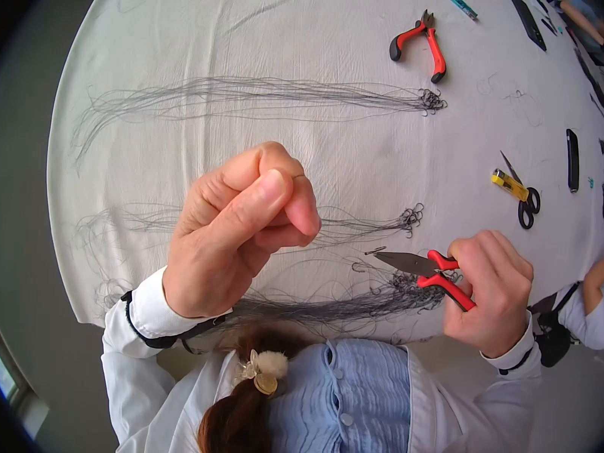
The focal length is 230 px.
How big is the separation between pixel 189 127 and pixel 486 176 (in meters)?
0.355

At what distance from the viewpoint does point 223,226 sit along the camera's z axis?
0.091 metres

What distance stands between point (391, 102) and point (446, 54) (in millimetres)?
124

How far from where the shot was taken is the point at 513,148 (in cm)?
21.4

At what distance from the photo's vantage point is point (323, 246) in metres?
0.235

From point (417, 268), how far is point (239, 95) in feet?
0.715

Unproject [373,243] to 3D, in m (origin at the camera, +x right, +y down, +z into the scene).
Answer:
(0.075, 0.018, 0.235)

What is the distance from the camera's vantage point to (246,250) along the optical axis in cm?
13.4

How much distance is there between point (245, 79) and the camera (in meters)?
0.195

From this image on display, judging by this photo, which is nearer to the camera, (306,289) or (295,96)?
(295,96)

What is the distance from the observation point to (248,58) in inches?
7.44

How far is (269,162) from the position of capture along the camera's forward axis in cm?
9.4

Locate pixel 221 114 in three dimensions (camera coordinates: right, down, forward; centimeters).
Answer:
(-8.1, -11.1, 20.2)

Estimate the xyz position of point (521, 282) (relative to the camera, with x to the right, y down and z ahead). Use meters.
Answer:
(0.140, 0.036, 0.095)

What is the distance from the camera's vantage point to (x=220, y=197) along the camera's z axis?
102 millimetres

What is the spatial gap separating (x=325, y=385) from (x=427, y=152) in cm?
25.2

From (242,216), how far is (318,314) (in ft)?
0.641

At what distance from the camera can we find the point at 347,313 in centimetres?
25.0

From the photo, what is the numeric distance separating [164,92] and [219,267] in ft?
0.733
